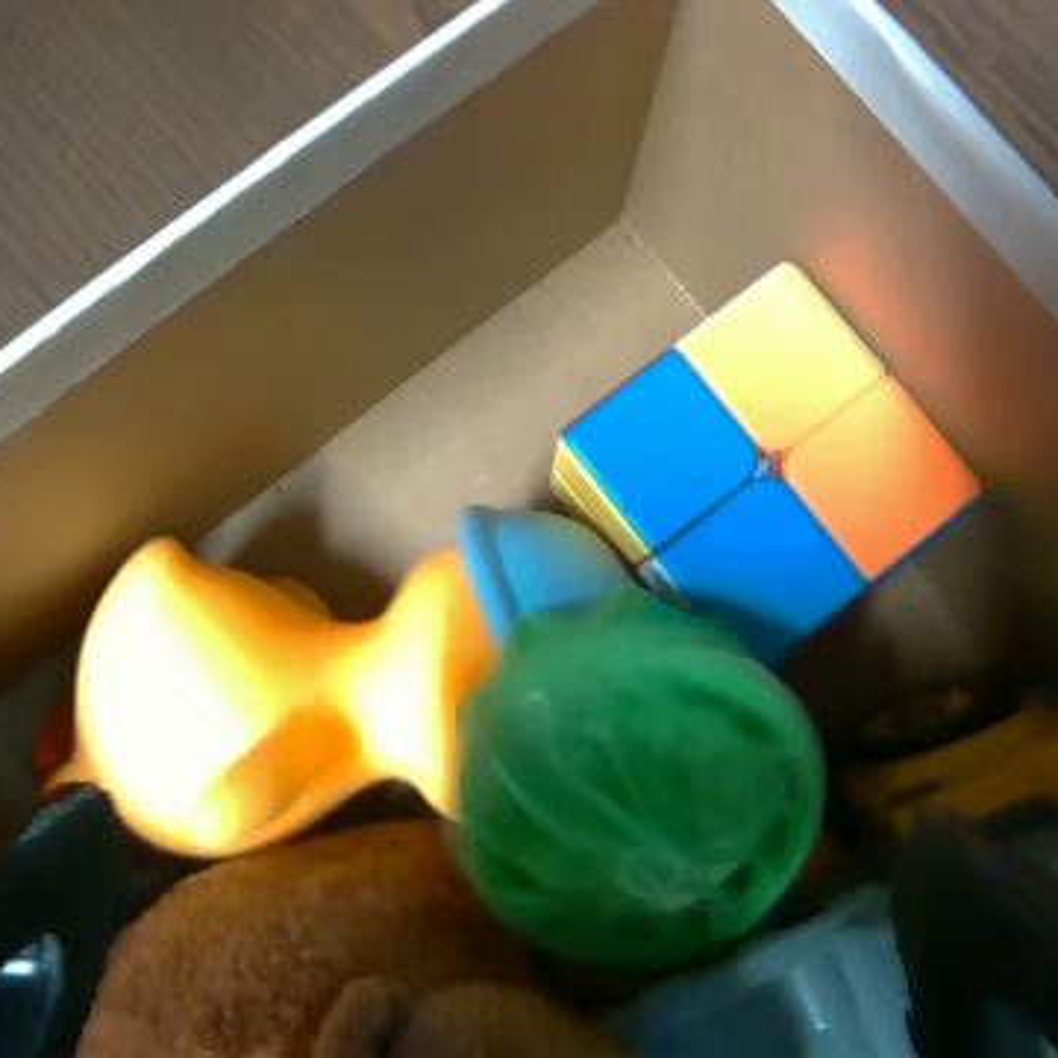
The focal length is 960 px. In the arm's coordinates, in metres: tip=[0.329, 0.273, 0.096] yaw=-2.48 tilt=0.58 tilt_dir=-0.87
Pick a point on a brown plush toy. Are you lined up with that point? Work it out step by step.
Brown plush toy: at (321, 950)
Spot straight below the gripper: (499, 825)
Offset right in the picture ≈ -0.024 m
Offset up in the picture ≈ -0.018 m
Picture right, in the arm's axes = (cos(yaw), sin(yaw)) = (cos(-2.48), sin(-2.48)) = (-0.789, -0.614)
Picture up, in the arm's axes = (-sin(yaw), cos(yaw)) = (0.614, -0.789)
Move = offset right * picture right + offset up * picture up = -0.024 * (-0.789, -0.614) + (-0.018) * (0.614, -0.789) = (0.008, 0.029) m
New position = tip + move = (0.329, 0.273) + (0.008, 0.029) = (0.337, 0.302) m
Length of the move = sqrt(0.008^2 + 0.029^2) = 0.030 m
Lined up (within 0.02 m)? 0.030 >= 0.02, so no
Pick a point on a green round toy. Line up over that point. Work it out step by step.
Green round toy: at (642, 759)
Spot straight below the gripper: (499, 825)
Offset right in the picture ≈ 0.018 m
Offset up in the picture ≈ 0.009 m
Picture right, in the arm's axes = (cos(yaw), sin(yaw)) = (cos(-2.48), sin(-2.48)) = (-0.789, -0.614)
Picture up, in the arm's axes = (-sin(yaw), cos(yaw)) = (0.614, -0.789)
Move = offset right * picture right + offset up * picture up = 0.018 * (-0.789, -0.614) + 0.009 * (0.614, -0.789) = (-0.009, -0.018) m
New position = tip + move = (0.329, 0.273) + (-0.009, -0.018) = (0.320, 0.255) m
Length of the move = sqrt((-0.009)^2 + (-0.018)^2) = 0.02012 m
Lined up before moving (within 0.02 m)? 0.02012 >= 0.02, so no
